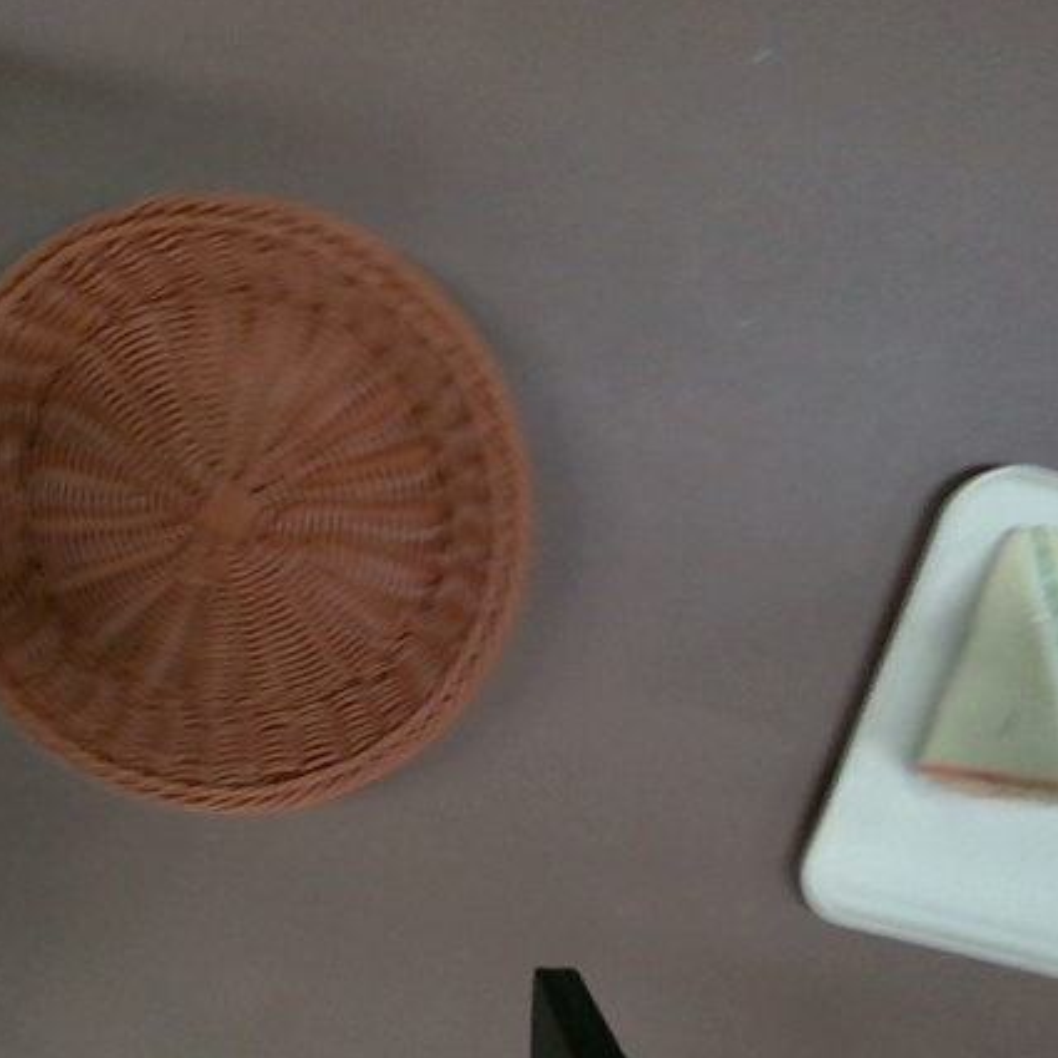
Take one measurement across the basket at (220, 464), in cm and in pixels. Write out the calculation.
Actual size: about 29.8 cm
Opposite edges: (222, 197), (222, 810)
Size in the image = 810 - 197 = 613 px
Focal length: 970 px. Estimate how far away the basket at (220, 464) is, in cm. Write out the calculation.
Depth = focal length * actual size / size in the image = 970 * 29.8 / 613 = 47.2 cm
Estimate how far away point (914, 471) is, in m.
0.493
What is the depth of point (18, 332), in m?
0.456
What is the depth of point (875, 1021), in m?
0.561
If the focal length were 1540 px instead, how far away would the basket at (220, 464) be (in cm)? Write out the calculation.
Depth = focal length * actual size / size in the image = 1540 * 29.8 / 613 = 74.9 cm
